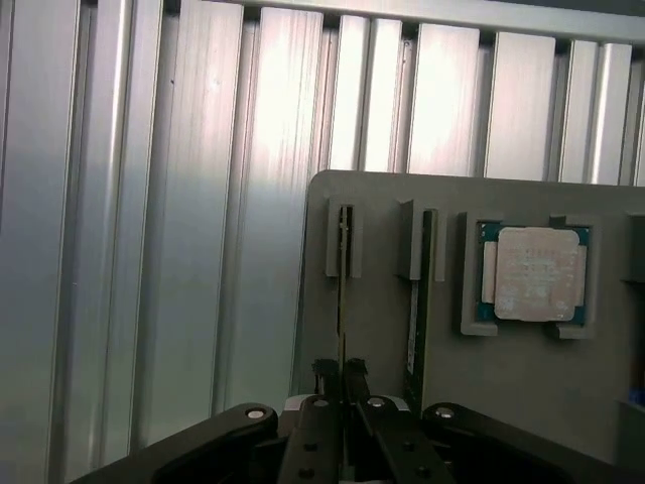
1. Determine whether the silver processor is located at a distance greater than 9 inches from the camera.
No
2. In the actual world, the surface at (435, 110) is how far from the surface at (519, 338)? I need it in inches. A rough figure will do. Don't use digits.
Five inches
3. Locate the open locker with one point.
Not in frame
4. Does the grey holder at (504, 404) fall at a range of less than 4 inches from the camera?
No
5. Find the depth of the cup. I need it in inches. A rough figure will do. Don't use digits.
Cup not visible
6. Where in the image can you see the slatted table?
(152, 253)
